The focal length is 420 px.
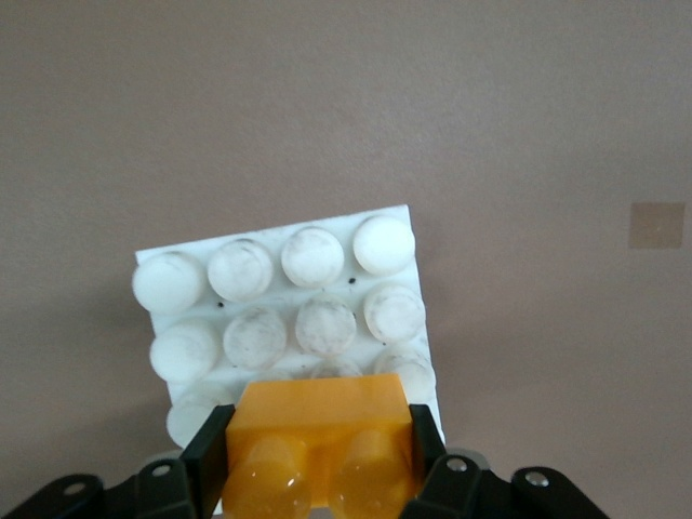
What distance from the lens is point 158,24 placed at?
18.6 centimetres

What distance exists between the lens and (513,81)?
201mm

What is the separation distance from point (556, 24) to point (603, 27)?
0.024 meters

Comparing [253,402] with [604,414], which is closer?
[253,402]

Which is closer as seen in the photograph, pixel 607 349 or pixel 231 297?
pixel 231 297

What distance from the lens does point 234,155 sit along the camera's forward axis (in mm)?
196

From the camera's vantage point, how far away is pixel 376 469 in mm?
122

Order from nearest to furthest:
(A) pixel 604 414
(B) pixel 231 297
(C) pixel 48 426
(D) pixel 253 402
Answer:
(D) pixel 253 402 < (B) pixel 231 297 < (C) pixel 48 426 < (A) pixel 604 414

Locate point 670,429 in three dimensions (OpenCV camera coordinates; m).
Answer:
(0.178, 0.091, 0.230)

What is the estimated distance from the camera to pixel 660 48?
20.5cm

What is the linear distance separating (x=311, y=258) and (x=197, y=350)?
2.56 inches

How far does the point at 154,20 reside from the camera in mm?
186

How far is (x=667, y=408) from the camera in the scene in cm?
22.8

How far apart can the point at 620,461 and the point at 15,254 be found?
1.074ft

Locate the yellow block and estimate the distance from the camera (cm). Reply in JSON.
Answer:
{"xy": [316, 455], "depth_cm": 13.3}

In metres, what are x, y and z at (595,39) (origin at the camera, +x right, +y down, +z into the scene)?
(0.119, -0.109, 0.202)

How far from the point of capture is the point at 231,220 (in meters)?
0.200

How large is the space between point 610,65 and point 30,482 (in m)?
0.352
